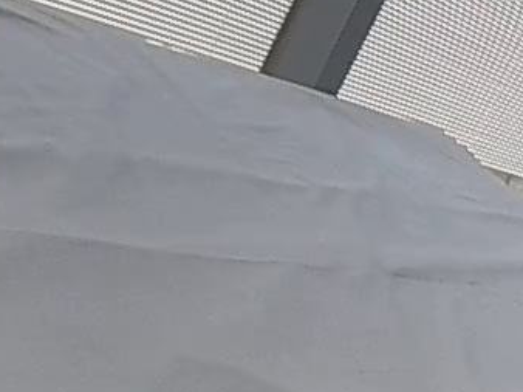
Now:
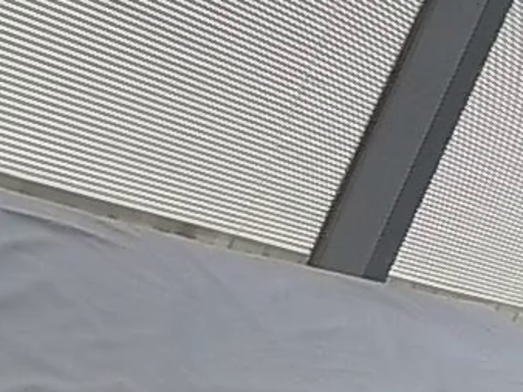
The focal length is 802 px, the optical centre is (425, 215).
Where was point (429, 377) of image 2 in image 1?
[372, 188]
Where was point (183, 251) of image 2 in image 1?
[127, 56]
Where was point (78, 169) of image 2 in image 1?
out of view
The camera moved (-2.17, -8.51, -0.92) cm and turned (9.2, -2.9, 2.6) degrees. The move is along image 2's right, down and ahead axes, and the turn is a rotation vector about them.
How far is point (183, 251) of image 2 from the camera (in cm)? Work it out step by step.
In image 1: (127, 56)
Lens distortion: too large to triangulate
Estimated depth ≈ 119.1 cm
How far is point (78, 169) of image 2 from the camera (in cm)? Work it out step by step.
In image 1: out of view, so can't triangulate
Estimated depth ≈ 124.9 cm
